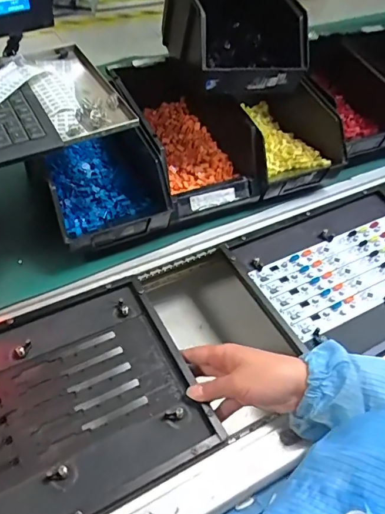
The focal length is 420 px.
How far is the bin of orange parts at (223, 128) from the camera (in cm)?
64.0
